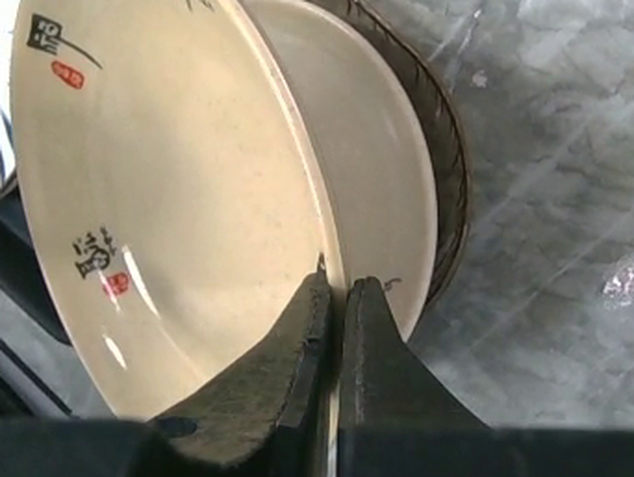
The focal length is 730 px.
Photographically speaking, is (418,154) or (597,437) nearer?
(597,437)

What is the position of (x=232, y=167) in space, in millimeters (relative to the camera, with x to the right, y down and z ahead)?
(-21, -18, 187)

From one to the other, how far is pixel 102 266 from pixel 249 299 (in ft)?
0.23

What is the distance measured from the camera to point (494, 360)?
0.25 metres

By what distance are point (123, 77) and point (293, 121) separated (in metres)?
0.10

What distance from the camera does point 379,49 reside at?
22.6cm

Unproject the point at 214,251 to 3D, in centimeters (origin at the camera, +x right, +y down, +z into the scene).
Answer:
(-2.8, 0.3, 20.5)

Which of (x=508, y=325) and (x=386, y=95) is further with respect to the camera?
(x=508, y=325)

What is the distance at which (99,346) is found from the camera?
24.2 cm

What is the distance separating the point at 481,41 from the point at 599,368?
0.11m

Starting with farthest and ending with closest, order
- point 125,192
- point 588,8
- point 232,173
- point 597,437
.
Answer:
point 125,192
point 588,8
point 232,173
point 597,437

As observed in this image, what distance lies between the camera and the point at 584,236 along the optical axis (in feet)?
0.72

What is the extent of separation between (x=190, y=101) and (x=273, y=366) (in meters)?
0.11

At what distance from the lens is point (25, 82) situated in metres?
0.22

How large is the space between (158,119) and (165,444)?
0.573ft

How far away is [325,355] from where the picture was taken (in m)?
0.11

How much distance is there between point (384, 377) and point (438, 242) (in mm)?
144

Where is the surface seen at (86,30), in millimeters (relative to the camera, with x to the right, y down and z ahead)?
(-64, -58, 204)

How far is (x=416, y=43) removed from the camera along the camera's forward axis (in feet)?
0.81

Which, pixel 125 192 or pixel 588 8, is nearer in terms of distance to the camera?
pixel 588 8

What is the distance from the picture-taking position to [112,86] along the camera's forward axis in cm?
21.3

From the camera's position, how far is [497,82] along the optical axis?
0.754ft

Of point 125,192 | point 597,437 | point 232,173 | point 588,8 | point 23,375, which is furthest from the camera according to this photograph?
point 23,375
